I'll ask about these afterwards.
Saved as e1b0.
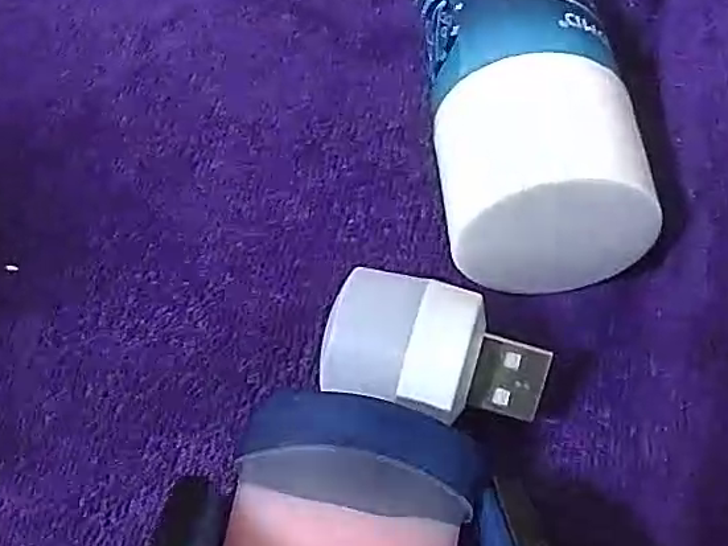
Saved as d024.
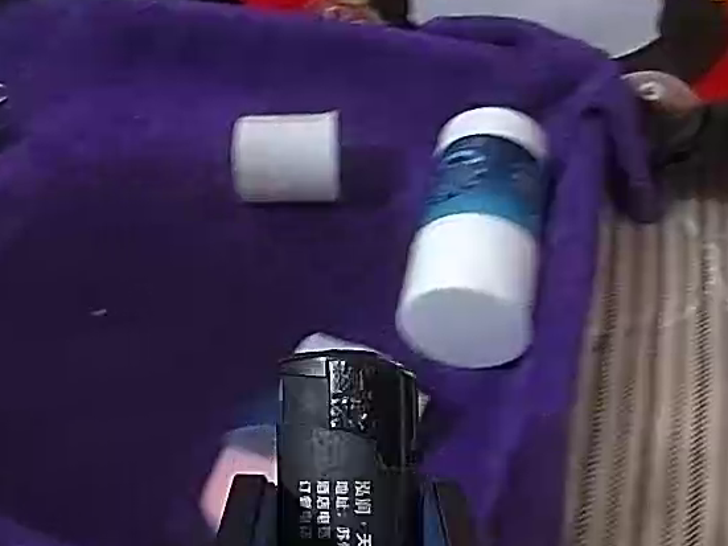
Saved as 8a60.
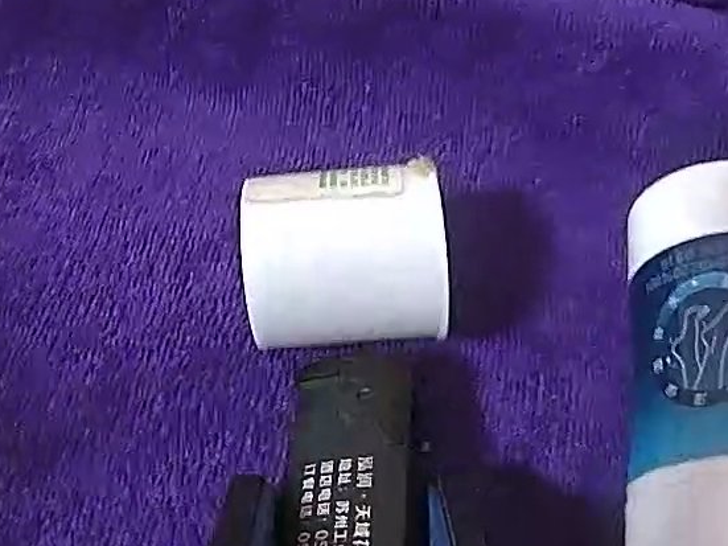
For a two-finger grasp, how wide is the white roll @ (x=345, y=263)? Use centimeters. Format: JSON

{"result_cm": 3.2}

